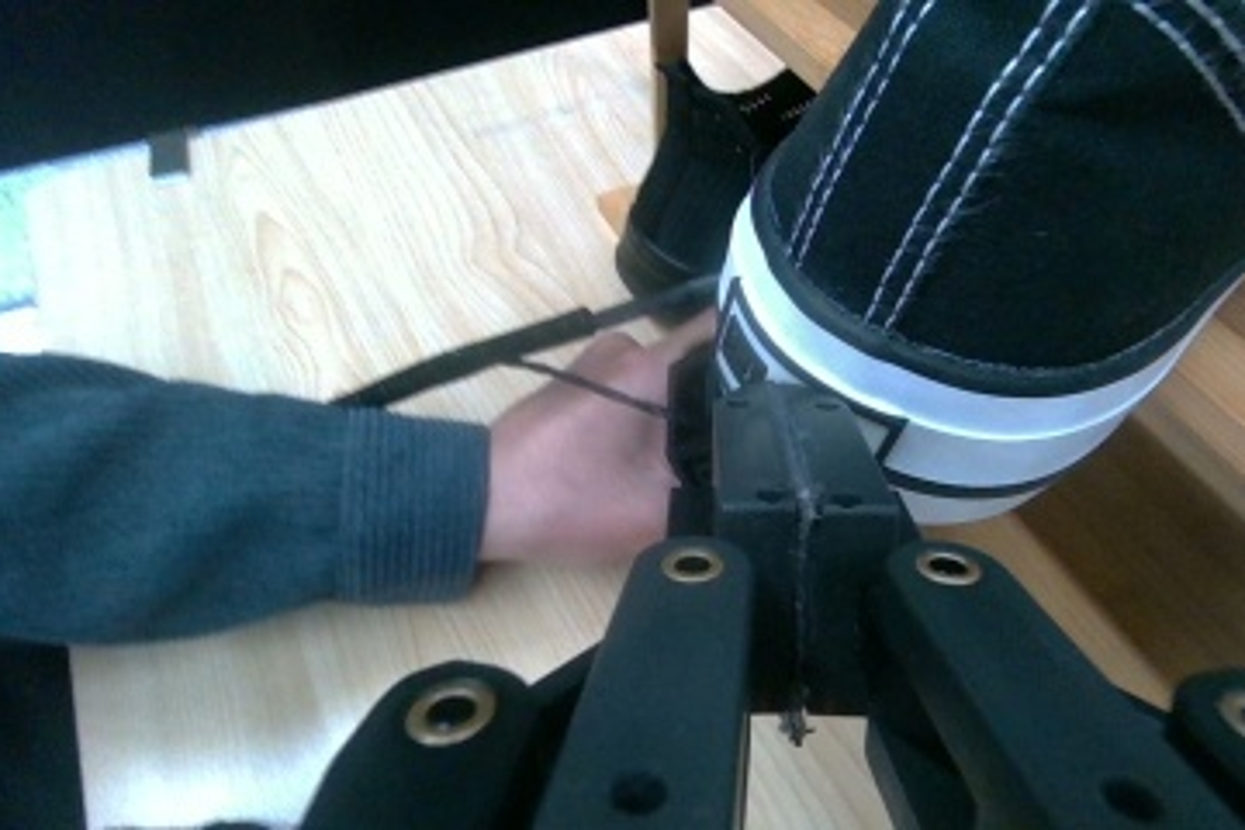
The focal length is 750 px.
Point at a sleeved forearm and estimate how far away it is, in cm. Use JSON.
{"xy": [185, 506], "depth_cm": 22.8}
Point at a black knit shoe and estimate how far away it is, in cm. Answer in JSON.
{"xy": [724, 129], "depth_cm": 32.4}
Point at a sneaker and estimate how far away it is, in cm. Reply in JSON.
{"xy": [925, 285], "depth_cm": 12.9}
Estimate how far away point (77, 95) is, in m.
1.11
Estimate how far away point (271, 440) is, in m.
0.24
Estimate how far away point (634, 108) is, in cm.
52.5
